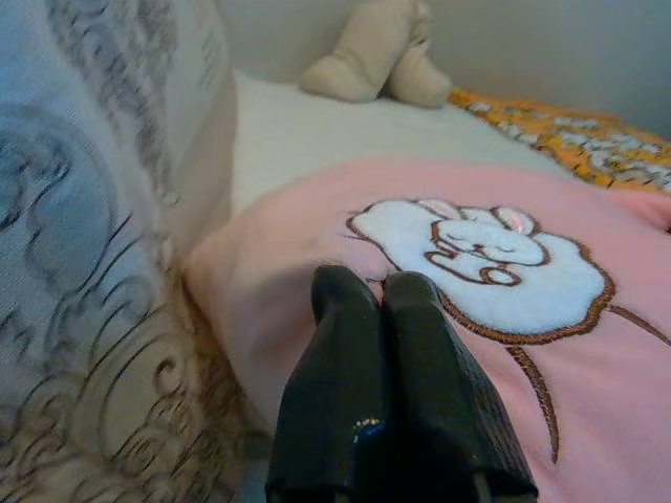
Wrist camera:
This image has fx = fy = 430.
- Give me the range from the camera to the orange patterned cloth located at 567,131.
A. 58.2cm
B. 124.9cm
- B
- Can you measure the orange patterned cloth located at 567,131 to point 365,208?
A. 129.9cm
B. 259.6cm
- A
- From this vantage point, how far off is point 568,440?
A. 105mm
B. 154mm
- A
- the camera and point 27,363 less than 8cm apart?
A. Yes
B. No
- B
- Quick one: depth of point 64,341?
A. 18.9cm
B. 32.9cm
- A
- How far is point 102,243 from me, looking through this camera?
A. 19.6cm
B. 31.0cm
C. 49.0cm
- A
